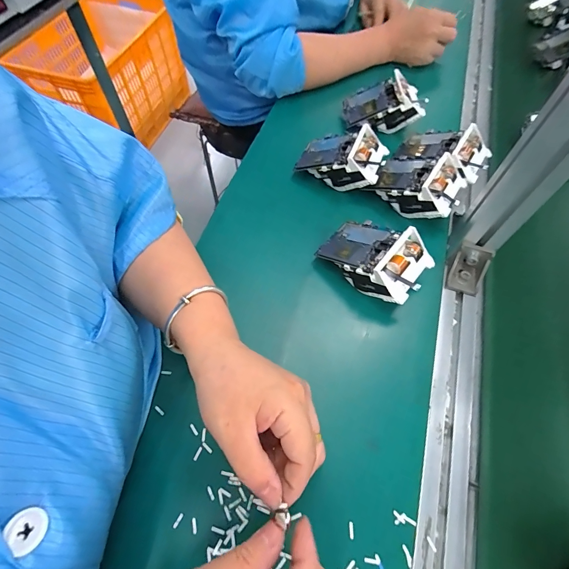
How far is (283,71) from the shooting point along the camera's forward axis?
0.54m

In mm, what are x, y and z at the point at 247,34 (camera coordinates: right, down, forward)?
(-56, -380, 503)

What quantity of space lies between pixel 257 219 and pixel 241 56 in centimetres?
29.3

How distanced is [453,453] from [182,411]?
263mm

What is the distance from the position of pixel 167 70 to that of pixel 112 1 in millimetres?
400

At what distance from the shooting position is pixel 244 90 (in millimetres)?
724

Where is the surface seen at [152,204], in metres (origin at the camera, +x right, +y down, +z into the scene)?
(-0.118, -0.072, 0.295)

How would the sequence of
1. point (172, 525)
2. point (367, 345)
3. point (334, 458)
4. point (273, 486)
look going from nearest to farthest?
point (273, 486) < point (172, 525) < point (334, 458) < point (367, 345)

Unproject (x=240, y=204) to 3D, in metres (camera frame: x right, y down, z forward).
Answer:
(-0.062, -0.113, 0.468)

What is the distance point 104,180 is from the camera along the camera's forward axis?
242 mm

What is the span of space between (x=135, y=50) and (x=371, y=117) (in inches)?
55.81

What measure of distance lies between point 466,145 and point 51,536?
0.55 meters

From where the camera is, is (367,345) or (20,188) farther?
(367,345)

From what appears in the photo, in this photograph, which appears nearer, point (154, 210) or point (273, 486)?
point (273, 486)

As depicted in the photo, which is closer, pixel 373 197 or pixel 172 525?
pixel 172 525

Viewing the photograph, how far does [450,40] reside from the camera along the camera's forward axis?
23.21 inches

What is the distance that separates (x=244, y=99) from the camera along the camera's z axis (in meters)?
0.75

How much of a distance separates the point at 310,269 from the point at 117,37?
195.0 cm

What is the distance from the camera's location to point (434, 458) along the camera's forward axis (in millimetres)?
304

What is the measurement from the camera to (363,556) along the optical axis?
10.63 inches

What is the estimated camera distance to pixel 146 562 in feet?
0.87

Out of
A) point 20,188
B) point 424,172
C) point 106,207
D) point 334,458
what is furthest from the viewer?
point 424,172

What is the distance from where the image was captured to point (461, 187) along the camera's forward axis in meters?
0.42
